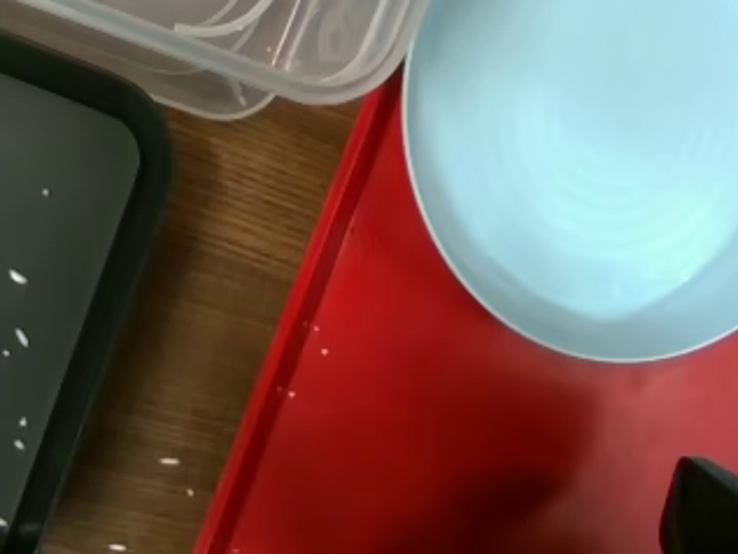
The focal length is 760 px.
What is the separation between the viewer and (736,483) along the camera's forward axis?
0.288 feet

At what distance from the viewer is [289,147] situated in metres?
0.263

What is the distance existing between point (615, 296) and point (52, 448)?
21.6 cm

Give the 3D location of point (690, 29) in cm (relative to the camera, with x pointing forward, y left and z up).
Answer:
(29.5, -12.3, 9.6)

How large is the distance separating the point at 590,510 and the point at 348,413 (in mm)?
114

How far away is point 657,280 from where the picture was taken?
0.309m

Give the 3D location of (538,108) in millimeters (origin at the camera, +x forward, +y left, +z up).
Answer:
(283, -62, 63)

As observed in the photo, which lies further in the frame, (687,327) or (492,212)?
(687,327)

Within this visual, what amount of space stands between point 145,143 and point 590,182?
16.6 centimetres

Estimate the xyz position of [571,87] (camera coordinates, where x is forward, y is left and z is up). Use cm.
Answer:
(28.5, -7.5, 7.1)

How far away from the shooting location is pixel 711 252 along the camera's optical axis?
31.3 centimetres

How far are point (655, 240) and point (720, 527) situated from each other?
0.767 ft

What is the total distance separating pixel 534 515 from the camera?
0.314 m

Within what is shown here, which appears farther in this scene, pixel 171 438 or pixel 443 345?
pixel 443 345

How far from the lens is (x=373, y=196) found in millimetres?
272

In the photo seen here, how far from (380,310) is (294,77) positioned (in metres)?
0.132

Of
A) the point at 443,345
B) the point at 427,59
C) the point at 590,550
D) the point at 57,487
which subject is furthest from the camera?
the point at 590,550

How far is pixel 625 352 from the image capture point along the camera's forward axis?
0.298 meters

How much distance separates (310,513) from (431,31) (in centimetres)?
18.1

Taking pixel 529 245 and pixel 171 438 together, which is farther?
pixel 529 245

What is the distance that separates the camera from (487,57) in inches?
10.77

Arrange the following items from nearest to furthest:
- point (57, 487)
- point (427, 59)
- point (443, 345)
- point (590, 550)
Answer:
point (57, 487)
point (427, 59)
point (443, 345)
point (590, 550)

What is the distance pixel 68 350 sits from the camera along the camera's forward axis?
9.86 inches
